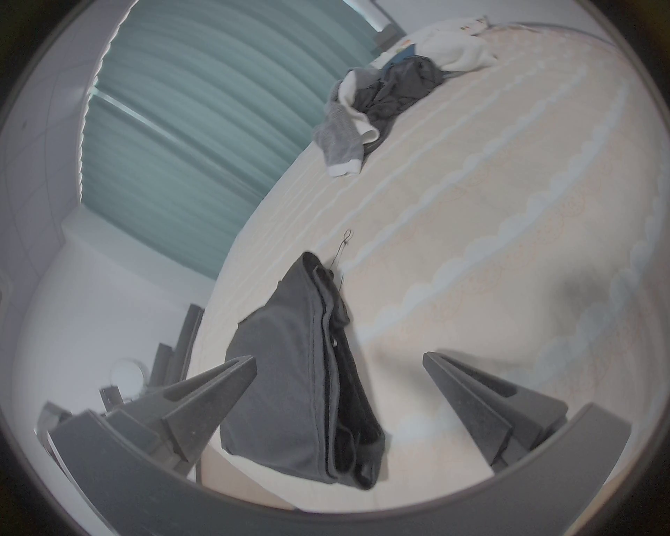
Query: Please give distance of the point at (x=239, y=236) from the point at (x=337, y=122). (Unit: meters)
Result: 1.283
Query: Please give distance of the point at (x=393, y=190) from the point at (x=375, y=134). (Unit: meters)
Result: 0.160
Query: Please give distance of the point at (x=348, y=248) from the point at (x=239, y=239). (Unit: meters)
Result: 1.190
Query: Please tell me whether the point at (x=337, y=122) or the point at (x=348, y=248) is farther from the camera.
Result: point at (x=337, y=122)
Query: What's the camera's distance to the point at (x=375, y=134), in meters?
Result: 0.268
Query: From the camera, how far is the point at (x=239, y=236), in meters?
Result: 1.307
